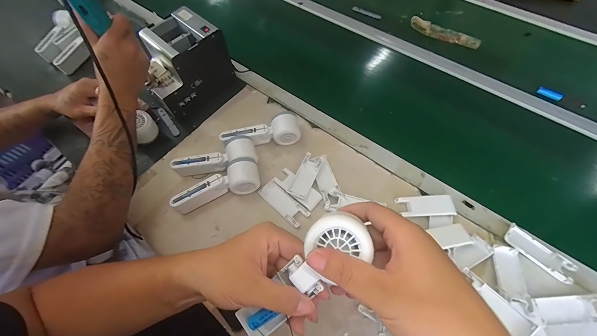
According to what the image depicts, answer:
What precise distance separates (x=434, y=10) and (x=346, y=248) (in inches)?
34.46

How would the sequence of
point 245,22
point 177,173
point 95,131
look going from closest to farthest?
point 95,131 → point 177,173 → point 245,22

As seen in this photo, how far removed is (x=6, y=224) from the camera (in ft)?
1.056

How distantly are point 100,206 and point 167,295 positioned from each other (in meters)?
0.218

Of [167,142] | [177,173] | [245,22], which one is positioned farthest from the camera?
[245,22]

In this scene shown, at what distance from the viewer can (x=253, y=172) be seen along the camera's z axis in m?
0.483

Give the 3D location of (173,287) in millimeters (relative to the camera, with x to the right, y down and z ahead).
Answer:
(-127, 121, 262)

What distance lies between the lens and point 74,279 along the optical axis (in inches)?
11.83

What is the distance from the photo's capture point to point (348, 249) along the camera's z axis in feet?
0.701

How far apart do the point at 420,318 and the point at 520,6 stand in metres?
1.119

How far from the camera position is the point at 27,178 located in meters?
1.133

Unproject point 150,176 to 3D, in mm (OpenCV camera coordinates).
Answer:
(-308, 19, 536)

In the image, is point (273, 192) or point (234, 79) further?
point (234, 79)

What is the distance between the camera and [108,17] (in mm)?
439

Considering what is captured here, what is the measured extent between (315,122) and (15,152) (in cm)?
137.7

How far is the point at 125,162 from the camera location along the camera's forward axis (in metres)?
0.442

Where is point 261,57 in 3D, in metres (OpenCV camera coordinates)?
(-0.222, -0.656, 1.530)

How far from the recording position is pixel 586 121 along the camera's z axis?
2.011 feet

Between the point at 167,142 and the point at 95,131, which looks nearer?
the point at 95,131

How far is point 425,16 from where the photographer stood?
2.596ft

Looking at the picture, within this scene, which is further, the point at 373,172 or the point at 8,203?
the point at 373,172

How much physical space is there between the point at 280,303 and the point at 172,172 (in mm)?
411

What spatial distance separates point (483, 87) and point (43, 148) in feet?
5.655
